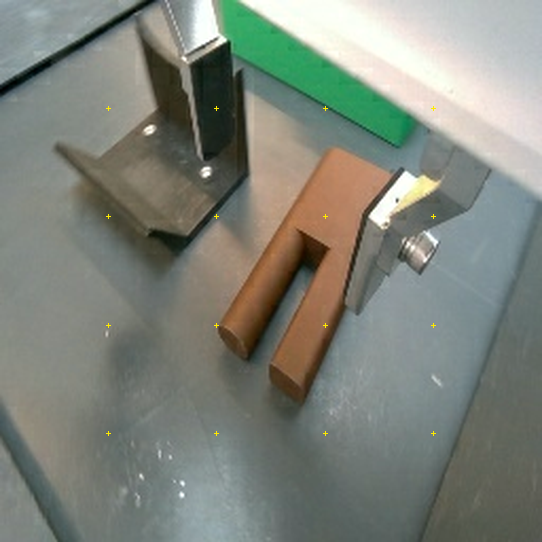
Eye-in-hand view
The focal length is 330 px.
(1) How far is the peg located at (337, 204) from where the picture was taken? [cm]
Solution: 24.3 cm, roughly.
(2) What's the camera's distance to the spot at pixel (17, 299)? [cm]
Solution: The camera is 24.5 cm from the spot at pixel (17, 299).
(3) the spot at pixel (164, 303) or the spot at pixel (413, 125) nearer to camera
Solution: The spot at pixel (164, 303) is the nearer one.
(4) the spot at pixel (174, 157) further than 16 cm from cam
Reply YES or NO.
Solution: YES
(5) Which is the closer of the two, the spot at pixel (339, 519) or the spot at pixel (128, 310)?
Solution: Should be the spot at pixel (339, 519).
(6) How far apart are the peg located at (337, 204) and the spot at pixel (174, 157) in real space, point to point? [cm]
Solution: Straight line: 15.2 cm.
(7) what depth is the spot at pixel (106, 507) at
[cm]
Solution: The spot at pixel (106, 507) sits about 18.1 cm away.
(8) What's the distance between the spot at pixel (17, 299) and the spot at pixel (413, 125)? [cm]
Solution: About 35.4 cm.
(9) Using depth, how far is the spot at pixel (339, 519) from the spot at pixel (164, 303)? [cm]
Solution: Approximately 15.3 cm.
